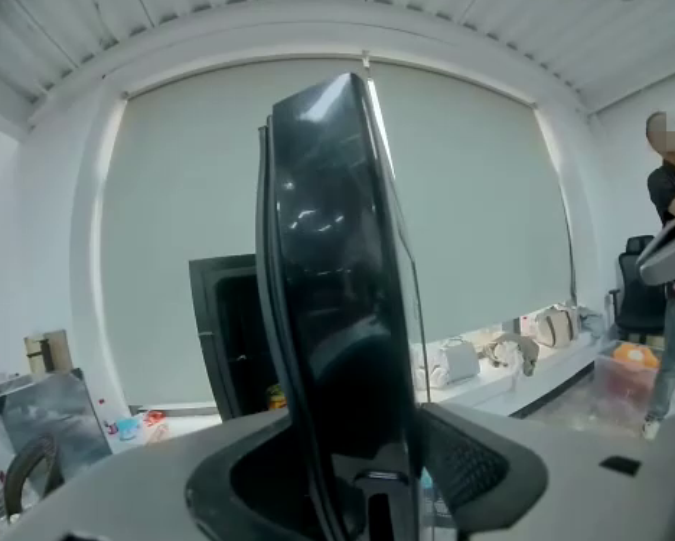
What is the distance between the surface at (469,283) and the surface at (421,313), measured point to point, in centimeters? 39.4 centimeters
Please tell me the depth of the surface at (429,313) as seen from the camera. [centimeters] 115.3 centimeters
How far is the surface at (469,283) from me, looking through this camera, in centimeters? 120.5 centimeters
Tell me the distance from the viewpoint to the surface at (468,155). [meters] 1.307 meters
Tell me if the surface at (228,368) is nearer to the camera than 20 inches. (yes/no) yes
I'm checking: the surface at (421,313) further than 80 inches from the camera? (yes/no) no
